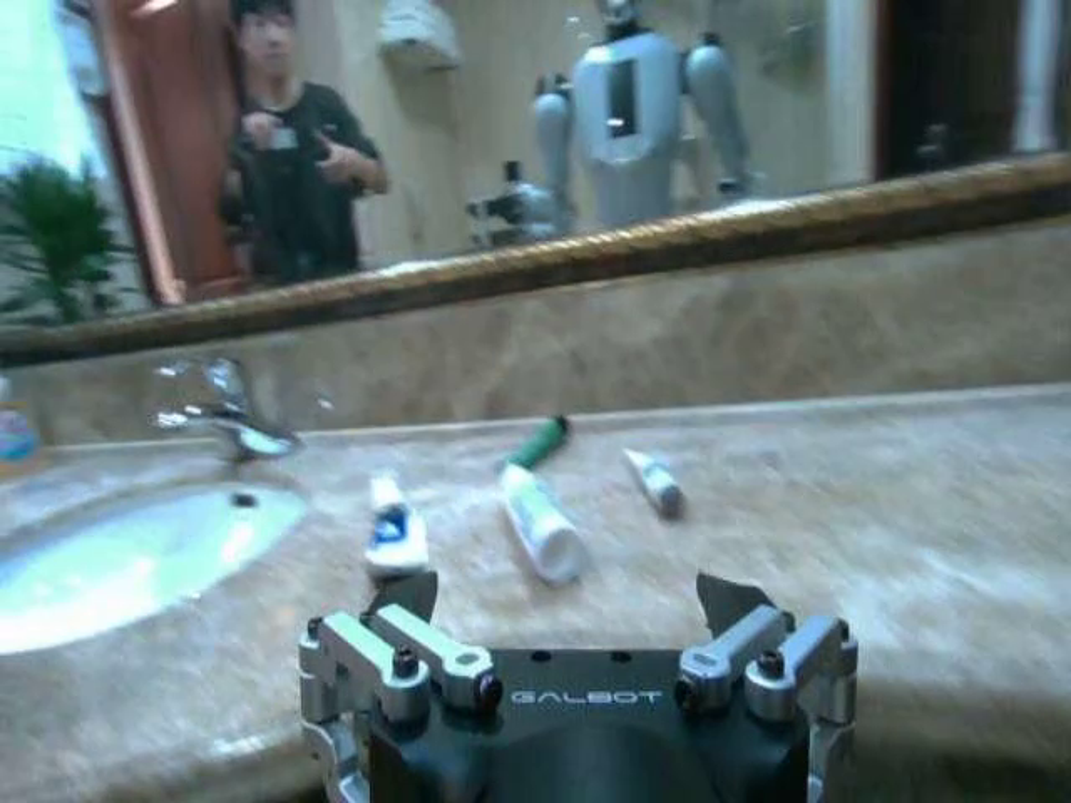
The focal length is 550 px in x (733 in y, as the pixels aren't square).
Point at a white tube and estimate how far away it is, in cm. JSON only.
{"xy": [548, 536], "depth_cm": 40.8}
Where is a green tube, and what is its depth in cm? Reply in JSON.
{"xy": [553, 434], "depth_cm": 63.9}
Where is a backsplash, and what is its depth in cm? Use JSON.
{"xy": [958, 310], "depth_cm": 56.0}
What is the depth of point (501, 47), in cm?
288.1
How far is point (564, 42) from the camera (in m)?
2.774
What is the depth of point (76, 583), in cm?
67.7
